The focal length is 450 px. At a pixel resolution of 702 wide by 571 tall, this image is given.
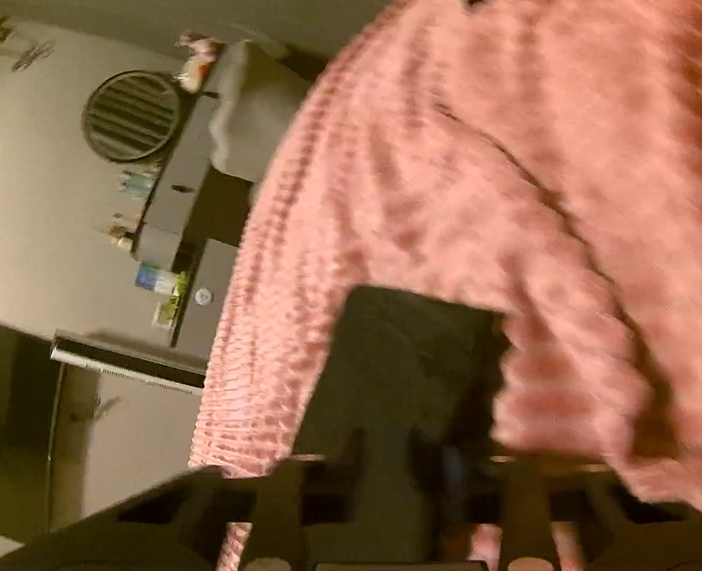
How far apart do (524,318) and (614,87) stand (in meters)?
0.106

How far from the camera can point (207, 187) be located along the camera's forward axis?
5.953 ft

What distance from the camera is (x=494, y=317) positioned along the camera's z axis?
0.163m

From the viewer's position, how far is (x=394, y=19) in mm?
469

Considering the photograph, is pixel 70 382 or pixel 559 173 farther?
pixel 70 382

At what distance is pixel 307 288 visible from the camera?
39.7 centimetres

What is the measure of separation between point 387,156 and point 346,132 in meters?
0.126

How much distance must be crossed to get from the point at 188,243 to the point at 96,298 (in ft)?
2.011

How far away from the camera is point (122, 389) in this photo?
2.023 m

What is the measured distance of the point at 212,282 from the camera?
1.741 metres

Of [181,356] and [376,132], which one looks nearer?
[376,132]

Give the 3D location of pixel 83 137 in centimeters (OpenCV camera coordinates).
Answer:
(-141.0, -80.7, 193.4)

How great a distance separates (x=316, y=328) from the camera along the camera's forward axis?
13.89 inches

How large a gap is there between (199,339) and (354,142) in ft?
4.864

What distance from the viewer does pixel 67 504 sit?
1.787 meters

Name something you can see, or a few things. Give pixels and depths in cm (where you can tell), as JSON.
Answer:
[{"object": "pink blanket", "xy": [634, 199]}, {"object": "fan", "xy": [134, 115], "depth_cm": 202.6}, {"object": "television", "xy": [5, 420]}, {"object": "pants", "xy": [412, 360]}]

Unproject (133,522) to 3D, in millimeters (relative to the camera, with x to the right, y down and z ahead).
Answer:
(-39, 39, 62)

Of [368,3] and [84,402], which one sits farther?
[84,402]
